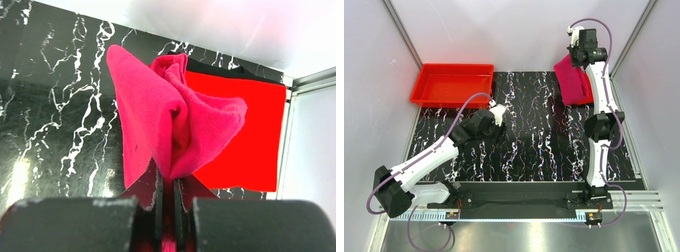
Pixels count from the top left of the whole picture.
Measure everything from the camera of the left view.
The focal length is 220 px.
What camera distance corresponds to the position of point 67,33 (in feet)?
1.27

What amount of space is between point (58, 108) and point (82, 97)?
0.143 feet

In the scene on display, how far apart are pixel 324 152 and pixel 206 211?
0.49 metres

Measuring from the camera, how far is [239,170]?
1.300 feet

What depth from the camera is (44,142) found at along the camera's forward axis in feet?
1.22

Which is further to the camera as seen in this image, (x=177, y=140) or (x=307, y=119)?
(x=307, y=119)

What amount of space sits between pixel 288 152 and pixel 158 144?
0.49 metres

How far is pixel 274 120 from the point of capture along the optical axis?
39.2 cm

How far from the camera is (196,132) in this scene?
0.10 m

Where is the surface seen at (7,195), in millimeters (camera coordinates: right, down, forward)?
(-262, 113, 356)

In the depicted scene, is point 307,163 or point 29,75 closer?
point 29,75

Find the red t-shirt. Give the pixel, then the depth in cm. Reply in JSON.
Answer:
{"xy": [244, 132], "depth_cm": 39.3}

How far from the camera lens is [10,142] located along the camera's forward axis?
361 millimetres

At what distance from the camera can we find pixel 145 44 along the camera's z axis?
41.6cm

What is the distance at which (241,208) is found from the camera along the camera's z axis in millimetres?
33

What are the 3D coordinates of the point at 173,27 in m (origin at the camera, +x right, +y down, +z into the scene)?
(0.010, -0.172, 0.382)

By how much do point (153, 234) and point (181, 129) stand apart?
6.0cm

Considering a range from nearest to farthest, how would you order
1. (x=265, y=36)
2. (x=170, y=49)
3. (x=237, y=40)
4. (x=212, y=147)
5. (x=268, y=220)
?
(x=268, y=220) < (x=212, y=147) < (x=265, y=36) < (x=237, y=40) < (x=170, y=49)
